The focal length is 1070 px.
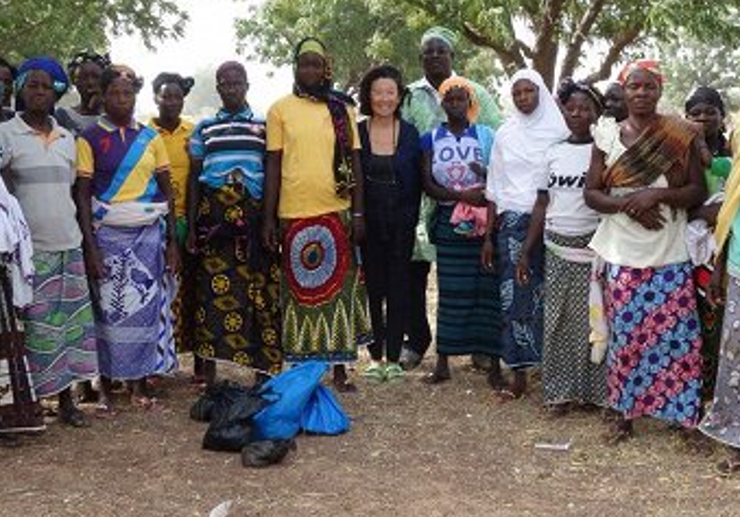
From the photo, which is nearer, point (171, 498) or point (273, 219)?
point (171, 498)

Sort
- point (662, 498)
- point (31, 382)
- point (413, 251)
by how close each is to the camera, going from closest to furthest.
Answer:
1. point (662, 498)
2. point (31, 382)
3. point (413, 251)

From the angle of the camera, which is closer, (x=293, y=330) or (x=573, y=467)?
(x=573, y=467)

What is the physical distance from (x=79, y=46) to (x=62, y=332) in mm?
18819

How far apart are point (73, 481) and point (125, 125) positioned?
6.46 ft

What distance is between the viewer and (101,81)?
19.9ft

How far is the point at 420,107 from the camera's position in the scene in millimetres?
7176

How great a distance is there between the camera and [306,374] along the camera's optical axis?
563 centimetres

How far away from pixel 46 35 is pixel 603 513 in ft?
63.8

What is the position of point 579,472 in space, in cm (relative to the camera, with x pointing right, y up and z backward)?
(99, -100, -499)

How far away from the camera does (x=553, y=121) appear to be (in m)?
5.98

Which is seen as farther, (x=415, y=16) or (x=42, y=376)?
(x=415, y=16)

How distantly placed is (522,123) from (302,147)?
4.12ft

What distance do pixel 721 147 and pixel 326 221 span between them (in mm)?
2253

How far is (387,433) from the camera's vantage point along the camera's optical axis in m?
5.71

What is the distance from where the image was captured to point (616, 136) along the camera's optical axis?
5.34m

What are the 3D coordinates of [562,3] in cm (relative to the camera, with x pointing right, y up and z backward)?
(239, 317, -1315)

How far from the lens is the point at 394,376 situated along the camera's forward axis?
272 inches

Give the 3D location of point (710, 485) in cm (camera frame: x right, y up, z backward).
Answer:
(154, -103, -479)

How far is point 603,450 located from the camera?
5307 mm

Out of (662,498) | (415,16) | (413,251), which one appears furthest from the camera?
(415,16)

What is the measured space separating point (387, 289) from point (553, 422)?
1.59 m

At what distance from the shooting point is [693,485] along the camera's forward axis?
4.79 m
